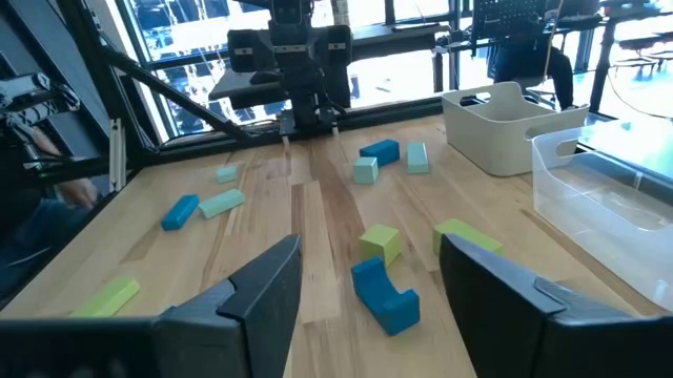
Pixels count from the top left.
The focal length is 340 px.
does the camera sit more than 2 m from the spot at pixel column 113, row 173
No.
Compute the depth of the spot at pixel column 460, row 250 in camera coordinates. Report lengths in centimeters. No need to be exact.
9 cm, roughly.
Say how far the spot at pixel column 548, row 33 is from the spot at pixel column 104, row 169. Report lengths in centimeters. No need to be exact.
281 cm
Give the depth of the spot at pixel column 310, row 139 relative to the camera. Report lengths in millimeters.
Looks like 739 mm.
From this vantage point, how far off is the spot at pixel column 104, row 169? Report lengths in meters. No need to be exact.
Looks like 0.73 m.
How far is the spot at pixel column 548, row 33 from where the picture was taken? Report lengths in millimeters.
Roughly 2404 mm.
